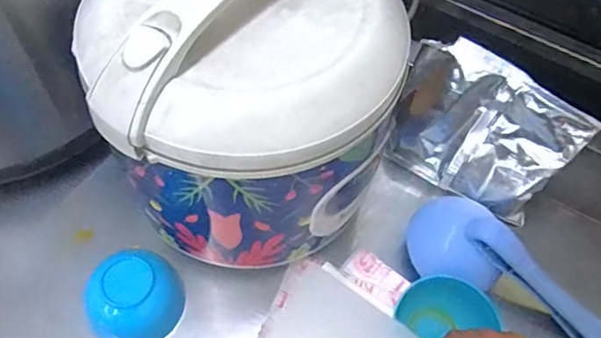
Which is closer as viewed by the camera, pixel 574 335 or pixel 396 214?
pixel 574 335

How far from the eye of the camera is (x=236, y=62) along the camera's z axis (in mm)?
357

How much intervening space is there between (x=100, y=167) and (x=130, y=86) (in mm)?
250

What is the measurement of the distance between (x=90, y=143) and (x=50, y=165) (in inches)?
1.83

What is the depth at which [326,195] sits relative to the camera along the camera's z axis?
41.6 cm

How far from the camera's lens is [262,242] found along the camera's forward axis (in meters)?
0.45

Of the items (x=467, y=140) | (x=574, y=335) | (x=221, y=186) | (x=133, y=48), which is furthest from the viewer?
(x=467, y=140)

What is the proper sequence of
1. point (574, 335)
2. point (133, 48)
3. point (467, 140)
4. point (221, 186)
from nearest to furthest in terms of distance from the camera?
point (133, 48) < point (221, 186) < point (574, 335) < point (467, 140)

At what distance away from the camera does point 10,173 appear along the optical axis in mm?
534

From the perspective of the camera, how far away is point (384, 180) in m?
0.59

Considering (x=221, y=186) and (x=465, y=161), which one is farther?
(x=465, y=161)

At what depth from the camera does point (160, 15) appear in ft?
1.11

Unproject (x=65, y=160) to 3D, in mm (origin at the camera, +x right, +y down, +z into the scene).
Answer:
(-244, -9, 544)

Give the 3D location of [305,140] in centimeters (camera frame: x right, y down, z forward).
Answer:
(0.3, -1.8, 34.7)

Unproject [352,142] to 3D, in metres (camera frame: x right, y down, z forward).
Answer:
(0.036, -0.019, 0.376)

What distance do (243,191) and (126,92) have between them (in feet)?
0.34

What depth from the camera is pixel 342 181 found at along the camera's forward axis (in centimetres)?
41.5

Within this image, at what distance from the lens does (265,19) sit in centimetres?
38.1

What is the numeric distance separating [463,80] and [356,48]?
7.56 inches

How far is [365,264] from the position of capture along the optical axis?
531 millimetres

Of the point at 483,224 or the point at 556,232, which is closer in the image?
the point at 483,224

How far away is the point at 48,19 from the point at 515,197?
0.45 meters

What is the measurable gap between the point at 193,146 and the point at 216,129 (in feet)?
0.06
